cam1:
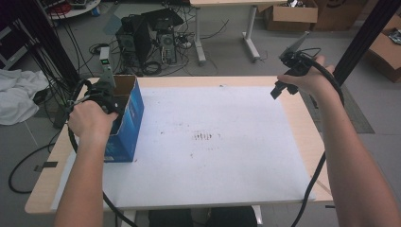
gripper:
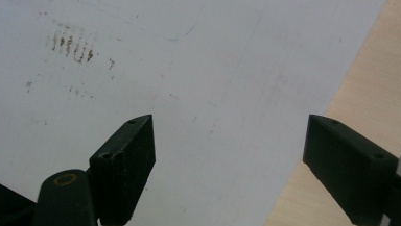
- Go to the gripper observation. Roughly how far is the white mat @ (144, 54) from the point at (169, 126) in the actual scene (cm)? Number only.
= 10.1
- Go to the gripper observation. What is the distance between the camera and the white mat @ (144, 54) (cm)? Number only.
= 30.4
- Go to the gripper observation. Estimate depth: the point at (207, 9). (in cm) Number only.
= 28.7
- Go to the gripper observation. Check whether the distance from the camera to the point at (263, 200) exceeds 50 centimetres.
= No.
